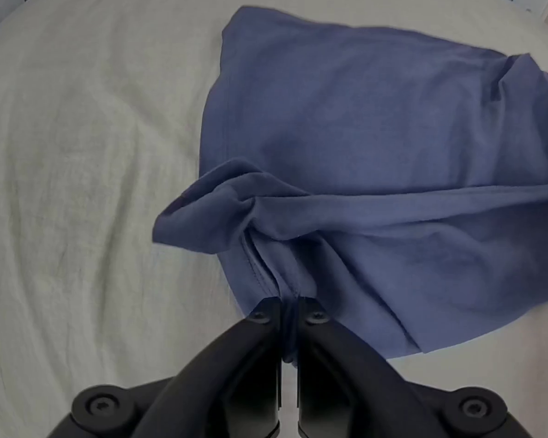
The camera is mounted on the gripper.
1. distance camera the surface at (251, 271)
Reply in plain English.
From where the picture was taken, the surface at (251, 271) is about 0.142 m away.
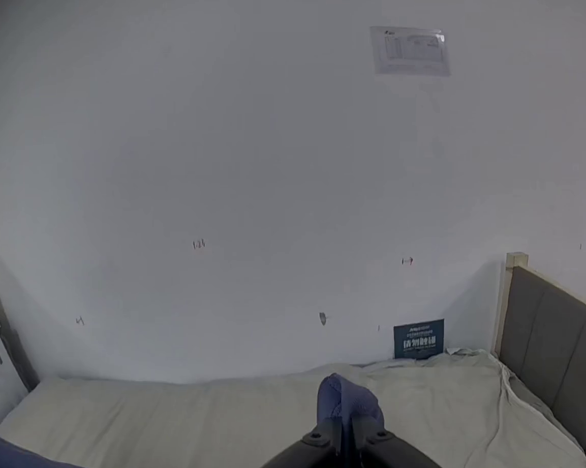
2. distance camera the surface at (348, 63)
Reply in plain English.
From where the picture was taken, the surface at (348, 63) is about 0.730 m away.
